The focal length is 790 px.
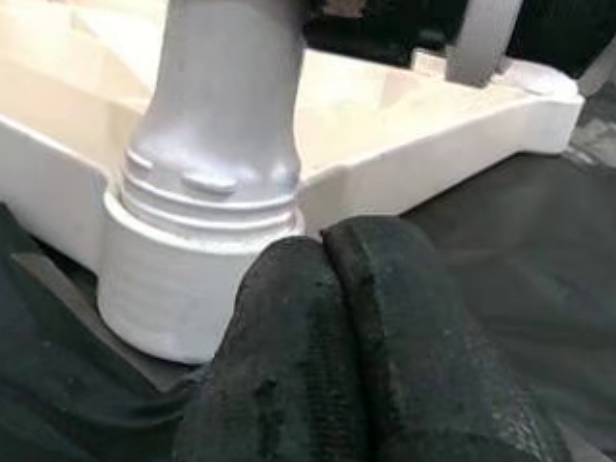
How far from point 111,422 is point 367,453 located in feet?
0.46

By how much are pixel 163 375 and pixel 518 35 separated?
132 millimetres

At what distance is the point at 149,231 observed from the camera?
0.22 m

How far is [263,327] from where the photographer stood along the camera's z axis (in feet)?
0.24

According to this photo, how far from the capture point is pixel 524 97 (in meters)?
0.47

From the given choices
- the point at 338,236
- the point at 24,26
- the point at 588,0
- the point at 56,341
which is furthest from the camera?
the point at 24,26

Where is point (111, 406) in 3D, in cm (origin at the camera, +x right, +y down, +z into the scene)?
(-4.9, 4.4, 19.8)

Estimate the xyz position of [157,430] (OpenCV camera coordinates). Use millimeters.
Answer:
(-36, 48, 192)

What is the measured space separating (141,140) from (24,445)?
0.09 m

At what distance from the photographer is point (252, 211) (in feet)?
0.71

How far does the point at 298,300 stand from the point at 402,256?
1.3 cm

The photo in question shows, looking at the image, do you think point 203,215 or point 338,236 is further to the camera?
point 203,215

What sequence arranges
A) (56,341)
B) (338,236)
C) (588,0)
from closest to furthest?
(338,236)
(588,0)
(56,341)

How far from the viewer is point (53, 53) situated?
384 millimetres

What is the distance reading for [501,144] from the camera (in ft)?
1.49

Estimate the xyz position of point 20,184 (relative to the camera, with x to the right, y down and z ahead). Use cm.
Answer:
(-9.8, -1.6, 26.4)

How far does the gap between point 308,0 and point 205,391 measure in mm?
136

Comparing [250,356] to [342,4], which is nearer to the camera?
[250,356]

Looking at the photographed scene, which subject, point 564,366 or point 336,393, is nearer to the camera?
point 336,393

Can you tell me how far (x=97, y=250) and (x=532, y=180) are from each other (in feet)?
0.96

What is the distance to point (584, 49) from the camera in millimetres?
163

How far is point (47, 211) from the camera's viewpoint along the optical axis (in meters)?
0.26

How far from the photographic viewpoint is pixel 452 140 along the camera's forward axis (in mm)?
380
